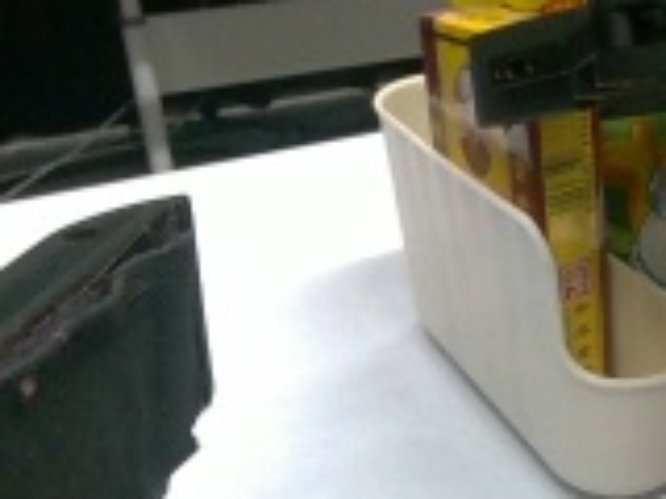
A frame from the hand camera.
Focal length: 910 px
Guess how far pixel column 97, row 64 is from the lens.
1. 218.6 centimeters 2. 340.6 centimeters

1

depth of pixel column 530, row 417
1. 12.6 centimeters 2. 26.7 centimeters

2

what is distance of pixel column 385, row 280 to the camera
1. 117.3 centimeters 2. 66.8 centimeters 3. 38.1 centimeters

3

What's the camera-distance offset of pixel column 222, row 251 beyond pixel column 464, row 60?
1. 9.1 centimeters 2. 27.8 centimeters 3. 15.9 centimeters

3

